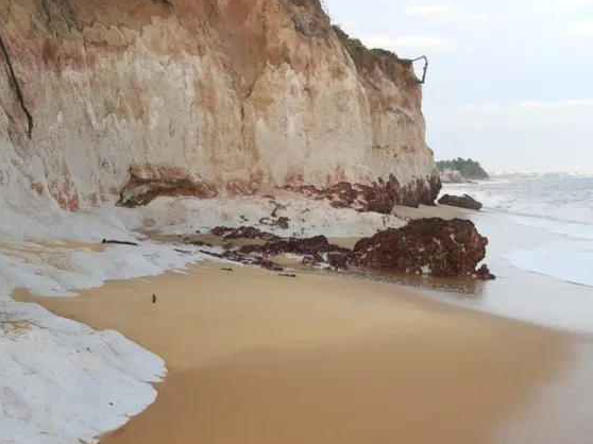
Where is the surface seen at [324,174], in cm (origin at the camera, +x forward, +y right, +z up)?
(1570, 73, 123)

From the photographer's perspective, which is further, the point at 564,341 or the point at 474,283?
the point at 474,283

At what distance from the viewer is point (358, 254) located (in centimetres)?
1070

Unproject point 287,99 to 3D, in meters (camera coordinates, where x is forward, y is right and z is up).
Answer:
(15.04, -0.22, 3.05)

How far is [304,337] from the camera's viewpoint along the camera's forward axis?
531 cm

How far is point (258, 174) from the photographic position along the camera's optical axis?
46.7 ft

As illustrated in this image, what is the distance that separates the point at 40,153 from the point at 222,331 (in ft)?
21.4

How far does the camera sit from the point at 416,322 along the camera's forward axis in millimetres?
6164

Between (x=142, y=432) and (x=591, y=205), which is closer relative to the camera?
(x=142, y=432)

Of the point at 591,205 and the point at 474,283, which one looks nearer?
the point at 474,283

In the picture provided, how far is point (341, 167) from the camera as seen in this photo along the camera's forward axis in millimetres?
16218

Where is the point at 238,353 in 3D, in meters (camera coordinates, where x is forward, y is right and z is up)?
(4.78, -0.44, -0.99)

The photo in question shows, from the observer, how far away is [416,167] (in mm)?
26550

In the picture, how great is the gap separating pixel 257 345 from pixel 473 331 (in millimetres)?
2248

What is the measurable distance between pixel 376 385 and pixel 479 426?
2.55 ft

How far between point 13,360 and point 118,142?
9.21 meters

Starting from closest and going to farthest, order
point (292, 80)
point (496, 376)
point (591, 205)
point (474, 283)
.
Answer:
1. point (496, 376)
2. point (474, 283)
3. point (292, 80)
4. point (591, 205)

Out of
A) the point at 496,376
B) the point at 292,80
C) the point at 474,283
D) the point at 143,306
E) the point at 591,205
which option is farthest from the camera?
the point at 591,205

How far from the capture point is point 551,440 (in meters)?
3.68

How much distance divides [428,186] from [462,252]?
18.7 meters

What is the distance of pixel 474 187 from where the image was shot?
182 ft

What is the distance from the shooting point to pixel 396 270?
10183 mm

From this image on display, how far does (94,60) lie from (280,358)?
8913mm
